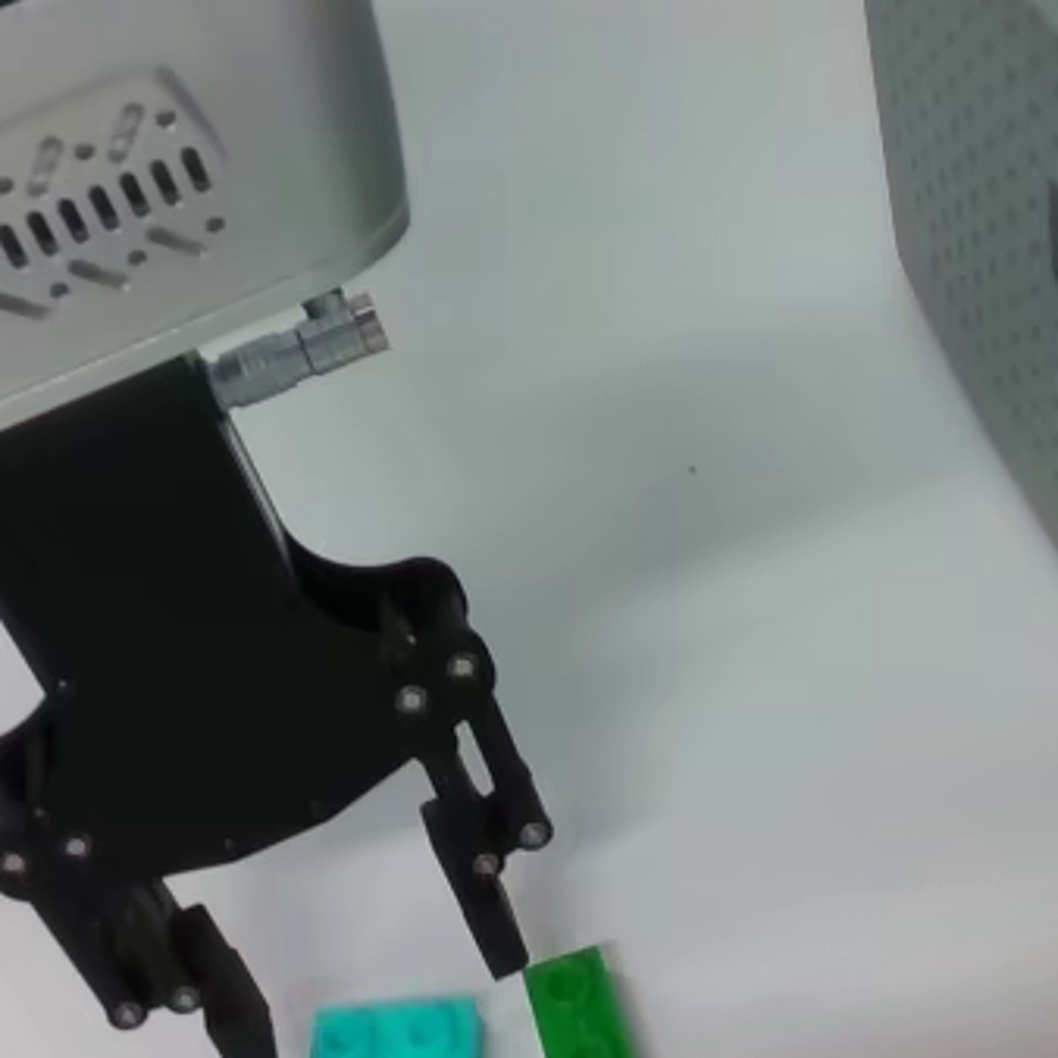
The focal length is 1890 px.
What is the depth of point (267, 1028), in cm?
34.6
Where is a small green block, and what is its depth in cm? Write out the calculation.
Position in the image: (577, 1006)
Opposite edges: (545, 1057), (628, 1029)
Size in pixels = √((628 - 545)² + (1057 - 1029)²) = 88 px
True size ≈ 1.6 cm
Distance = focal length · true size / size in pixels = 1890 · 1.6 / 88 = 34.4 cm
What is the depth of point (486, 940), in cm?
34.0
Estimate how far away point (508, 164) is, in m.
0.546
